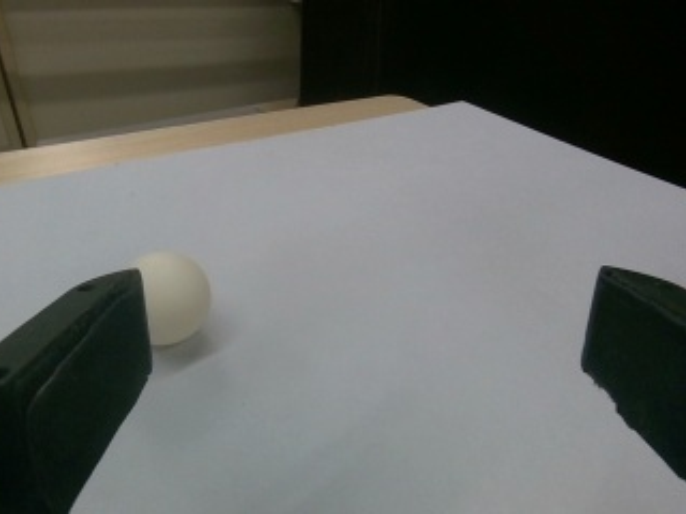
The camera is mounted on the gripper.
### Depth reading at the ball at pixel x=172, y=296? Roughly is fine. Write numbers in words.
Seven inches

### If I'm looking through this camera, how far away is pixel x=219, y=352? Roughly is fine. Write numbers in words.
Eight inches

### farther from camera: pixel x=680, y=345 than pixel x=116, y=210?
No

### Which is further into the scene, pixel x=489, y=397 or pixel x=125, y=480?
Pixel x=489, y=397

### Estimate how far pixel x=125, y=480 lies from pixel x=489, y=397 in the physical scene. Roughly is fine. Write numbers in words.
Six inches

### If you measured from the camera, would pixel x=472, y=123 or pixel x=678, y=455 be closer?
Pixel x=678, y=455

